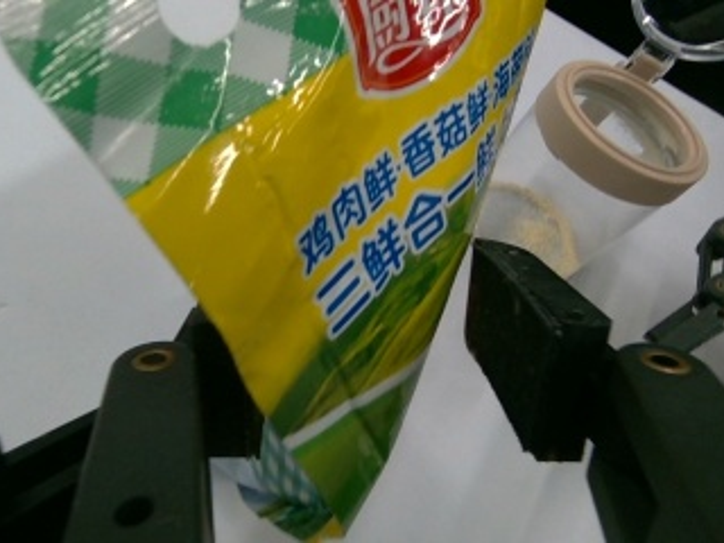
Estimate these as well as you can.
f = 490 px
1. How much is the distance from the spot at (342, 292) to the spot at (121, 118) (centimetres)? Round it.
Roughly 3 cm.
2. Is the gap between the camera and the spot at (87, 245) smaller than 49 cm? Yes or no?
yes
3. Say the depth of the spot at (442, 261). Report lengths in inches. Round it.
It's roughly 3 in from the lens.
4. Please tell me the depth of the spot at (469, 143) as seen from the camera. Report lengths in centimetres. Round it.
Looks like 6 cm.
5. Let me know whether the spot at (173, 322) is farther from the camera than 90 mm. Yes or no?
yes
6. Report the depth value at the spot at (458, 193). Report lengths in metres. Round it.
That's 0.07 m.
